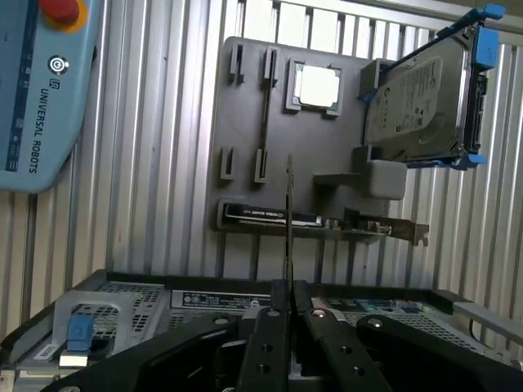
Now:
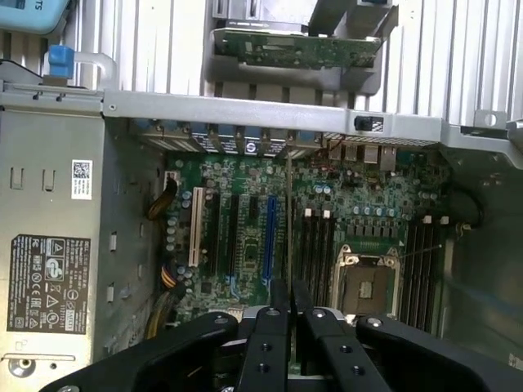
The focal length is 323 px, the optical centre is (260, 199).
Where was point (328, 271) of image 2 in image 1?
out of view
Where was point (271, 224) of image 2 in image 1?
hidden
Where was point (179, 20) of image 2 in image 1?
[183, 167]
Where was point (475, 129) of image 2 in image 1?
hidden
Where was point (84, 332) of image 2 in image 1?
out of view
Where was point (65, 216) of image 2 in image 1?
out of view
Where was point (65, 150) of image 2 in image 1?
out of view
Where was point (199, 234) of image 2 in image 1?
out of view
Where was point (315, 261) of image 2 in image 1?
out of view
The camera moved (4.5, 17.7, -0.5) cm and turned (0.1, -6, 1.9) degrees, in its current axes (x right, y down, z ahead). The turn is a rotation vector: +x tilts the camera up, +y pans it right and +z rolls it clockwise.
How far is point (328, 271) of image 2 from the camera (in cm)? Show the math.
Same point in image 1: out of view, so can't triangulate
Estimated depth ≈ 36.9 cm
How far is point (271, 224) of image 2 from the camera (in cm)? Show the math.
Same point in image 1: hidden, so can't triangulate
Estimated depth ≈ 35.9 cm
